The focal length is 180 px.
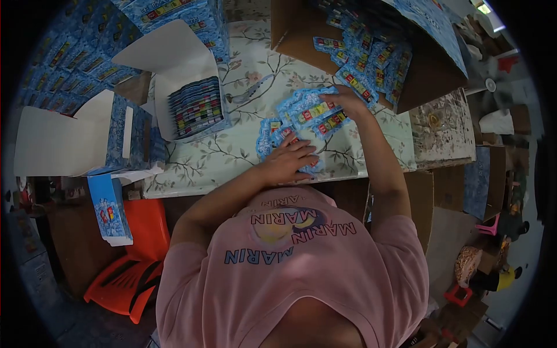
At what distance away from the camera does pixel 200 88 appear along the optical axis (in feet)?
1.241

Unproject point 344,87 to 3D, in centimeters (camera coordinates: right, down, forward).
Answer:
(17.8, -24.1, 39.8)

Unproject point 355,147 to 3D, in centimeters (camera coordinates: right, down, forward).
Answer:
(22.3, -9.0, 46.8)

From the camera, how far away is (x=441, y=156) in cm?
48.3

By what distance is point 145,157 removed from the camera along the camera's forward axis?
1.174 ft

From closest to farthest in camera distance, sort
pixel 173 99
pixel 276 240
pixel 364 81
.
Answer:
pixel 276 240 → pixel 173 99 → pixel 364 81

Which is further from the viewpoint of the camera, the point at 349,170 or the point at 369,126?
the point at 349,170

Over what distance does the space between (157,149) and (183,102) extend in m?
0.141

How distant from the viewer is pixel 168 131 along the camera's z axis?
0.393 meters

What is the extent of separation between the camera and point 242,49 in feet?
1.417

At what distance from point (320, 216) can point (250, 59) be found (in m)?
0.469

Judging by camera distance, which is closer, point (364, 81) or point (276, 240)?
point (276, 240)

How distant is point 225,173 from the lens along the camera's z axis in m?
0.454

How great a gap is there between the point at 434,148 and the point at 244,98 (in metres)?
0.700

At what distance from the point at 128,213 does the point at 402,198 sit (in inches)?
41.20

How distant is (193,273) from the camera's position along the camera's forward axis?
0.189 m

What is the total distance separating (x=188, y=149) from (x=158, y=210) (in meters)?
0.427

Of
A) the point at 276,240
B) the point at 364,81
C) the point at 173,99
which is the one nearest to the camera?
the point at 276,240

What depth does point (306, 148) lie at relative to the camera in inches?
17.59

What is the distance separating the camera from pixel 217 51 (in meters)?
0.366

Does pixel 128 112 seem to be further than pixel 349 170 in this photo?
No

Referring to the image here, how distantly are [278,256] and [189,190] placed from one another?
336 mm

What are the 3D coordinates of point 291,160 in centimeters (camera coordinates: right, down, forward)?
(3.4, -4.5, 41.2)
